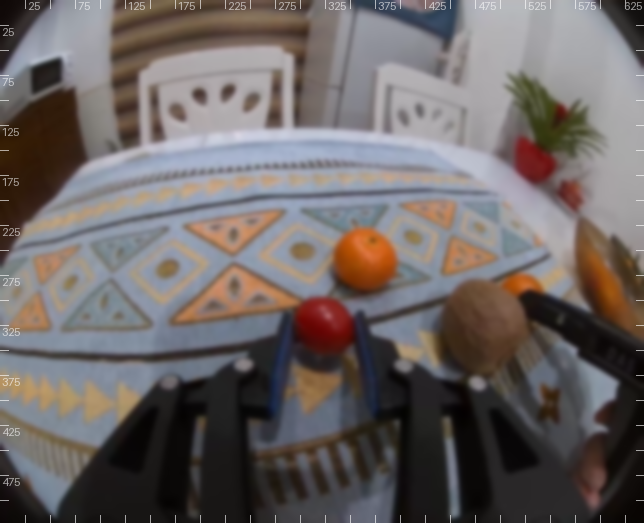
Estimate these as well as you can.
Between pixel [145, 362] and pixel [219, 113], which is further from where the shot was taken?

pixel [219, 113]

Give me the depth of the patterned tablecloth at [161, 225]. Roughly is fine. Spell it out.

seven inches

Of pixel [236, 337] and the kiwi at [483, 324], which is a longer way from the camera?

pixel [236, 337]

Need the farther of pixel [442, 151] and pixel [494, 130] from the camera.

pixel [494, 130]

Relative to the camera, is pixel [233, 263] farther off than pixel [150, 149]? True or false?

false

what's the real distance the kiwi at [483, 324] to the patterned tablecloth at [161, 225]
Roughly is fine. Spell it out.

nine inches

